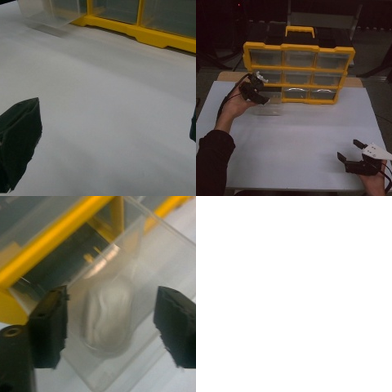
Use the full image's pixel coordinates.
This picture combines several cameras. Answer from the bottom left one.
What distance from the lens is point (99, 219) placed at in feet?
0.685

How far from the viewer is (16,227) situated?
115mm

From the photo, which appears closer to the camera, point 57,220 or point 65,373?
point 57,220

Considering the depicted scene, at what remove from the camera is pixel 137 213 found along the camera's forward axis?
152 mm

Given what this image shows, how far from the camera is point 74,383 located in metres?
0.200

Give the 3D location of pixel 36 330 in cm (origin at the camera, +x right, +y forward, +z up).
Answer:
(-2.5, 7.1, -1.5)

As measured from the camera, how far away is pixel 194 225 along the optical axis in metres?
0.237

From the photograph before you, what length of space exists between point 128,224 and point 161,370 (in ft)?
0.518

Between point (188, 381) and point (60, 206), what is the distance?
0.676 feet

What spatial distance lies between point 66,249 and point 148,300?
0.405ft

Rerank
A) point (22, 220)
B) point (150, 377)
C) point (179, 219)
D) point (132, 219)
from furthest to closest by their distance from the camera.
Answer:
point (179, 219), point (150, 377), point (132, 219), point (22, 220)

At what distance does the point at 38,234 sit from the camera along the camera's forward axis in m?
0.119

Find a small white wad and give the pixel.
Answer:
(108,314)

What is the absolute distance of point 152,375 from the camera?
0.193 meters

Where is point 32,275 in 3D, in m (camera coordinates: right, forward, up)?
(-0.081, 0.218, 0.023)

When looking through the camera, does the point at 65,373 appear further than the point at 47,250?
Yes

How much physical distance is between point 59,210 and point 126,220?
3.01 inches

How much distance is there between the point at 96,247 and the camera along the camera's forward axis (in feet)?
0.751
